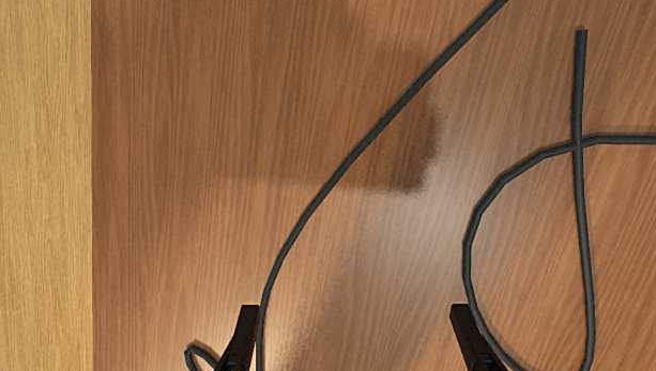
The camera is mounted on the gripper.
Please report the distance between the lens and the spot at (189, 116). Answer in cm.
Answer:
approx. 23.5 cm
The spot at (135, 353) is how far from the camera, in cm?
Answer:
approx. 29.0 cm
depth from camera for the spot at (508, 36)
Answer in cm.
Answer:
approx. 20.1 cm
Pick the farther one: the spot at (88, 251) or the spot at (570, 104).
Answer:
the spot at (88, 251)
